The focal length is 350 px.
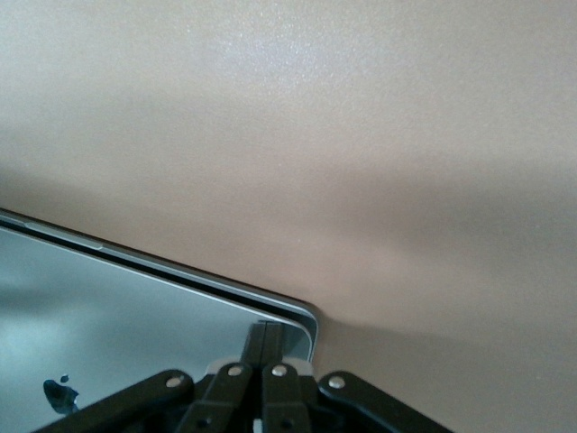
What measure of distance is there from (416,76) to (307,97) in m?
0.044

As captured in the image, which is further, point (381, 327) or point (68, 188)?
point (68, 188)

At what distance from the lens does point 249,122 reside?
0.158 metres

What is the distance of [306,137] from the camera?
0.153m

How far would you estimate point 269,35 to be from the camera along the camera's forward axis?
0.480 feet

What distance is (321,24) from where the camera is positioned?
140mm

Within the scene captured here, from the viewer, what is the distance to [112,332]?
0.201 meters

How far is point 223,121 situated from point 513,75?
0.388 ft

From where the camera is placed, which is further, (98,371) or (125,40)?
(98,371)

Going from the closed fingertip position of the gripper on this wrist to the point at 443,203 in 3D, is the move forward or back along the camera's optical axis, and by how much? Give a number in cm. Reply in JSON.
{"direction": "back", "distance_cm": 2.0}

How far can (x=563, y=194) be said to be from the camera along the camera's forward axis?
0.432 feet

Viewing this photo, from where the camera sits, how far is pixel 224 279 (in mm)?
183

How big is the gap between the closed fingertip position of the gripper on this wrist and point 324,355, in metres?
0.033

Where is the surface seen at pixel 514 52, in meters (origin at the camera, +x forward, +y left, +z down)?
(0.125, -0.081, -0.060)

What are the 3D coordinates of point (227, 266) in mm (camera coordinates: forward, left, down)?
(180, 33, 25)

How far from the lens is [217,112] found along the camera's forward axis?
0.528 feet

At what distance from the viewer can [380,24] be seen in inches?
5.28

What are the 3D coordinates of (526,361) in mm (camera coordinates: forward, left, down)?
(151, -103, 63)

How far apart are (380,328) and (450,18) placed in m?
0.133

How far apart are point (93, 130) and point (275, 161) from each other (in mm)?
102

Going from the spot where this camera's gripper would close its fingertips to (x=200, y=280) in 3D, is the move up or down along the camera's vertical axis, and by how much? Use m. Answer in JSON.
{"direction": "up", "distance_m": 0.028}

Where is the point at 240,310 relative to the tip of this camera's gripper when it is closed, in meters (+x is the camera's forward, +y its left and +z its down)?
(0.005, 0.014, -0.015)

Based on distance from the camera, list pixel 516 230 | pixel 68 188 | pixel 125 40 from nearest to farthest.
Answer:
pixel 516 230
pixel 125 40
pixel 68 188

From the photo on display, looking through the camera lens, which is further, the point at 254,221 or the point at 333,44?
the point at 254,221

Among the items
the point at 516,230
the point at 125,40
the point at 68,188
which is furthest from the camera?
the point at 68,188

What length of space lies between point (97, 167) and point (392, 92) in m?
0.154

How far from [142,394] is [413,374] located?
0.124m
